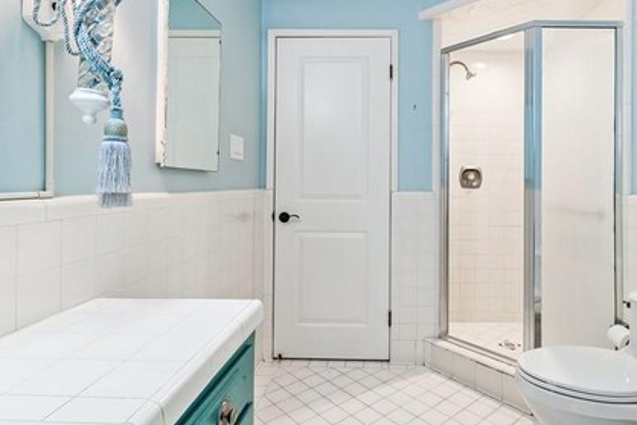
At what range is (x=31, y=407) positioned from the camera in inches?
23.7

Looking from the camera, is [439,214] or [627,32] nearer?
[627,32]

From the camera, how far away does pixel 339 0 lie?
253 centimetres

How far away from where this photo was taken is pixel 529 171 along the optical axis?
207 cm

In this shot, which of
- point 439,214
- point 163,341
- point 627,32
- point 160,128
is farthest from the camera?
point 439,214

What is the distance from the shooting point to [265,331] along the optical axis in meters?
2.63

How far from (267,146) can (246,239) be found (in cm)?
62

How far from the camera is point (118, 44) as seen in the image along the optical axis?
49.3 inches

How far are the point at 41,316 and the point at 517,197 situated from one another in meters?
2.78

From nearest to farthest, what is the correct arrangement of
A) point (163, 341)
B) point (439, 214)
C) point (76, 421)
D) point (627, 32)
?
point (76, 421), point (163, 341), point (627, 32), point (439, 214)

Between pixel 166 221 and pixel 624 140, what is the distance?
2055 millimetres

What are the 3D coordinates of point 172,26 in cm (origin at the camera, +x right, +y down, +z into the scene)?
(-49, -65, 151)

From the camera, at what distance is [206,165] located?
1.82 m

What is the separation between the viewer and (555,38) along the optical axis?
2.01 meters

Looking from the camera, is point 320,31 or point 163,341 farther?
point 320,31

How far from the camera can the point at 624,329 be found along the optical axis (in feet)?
5.39

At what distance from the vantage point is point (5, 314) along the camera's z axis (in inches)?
35.0

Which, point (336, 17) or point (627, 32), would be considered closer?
point (627, 32)

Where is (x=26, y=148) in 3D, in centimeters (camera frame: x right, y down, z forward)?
(-60, -14, 96)

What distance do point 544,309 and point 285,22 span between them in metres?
2.24

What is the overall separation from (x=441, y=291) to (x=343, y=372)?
74 centimetres

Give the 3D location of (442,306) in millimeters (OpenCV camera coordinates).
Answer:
(769, 574, 2487)

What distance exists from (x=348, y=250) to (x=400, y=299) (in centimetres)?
43
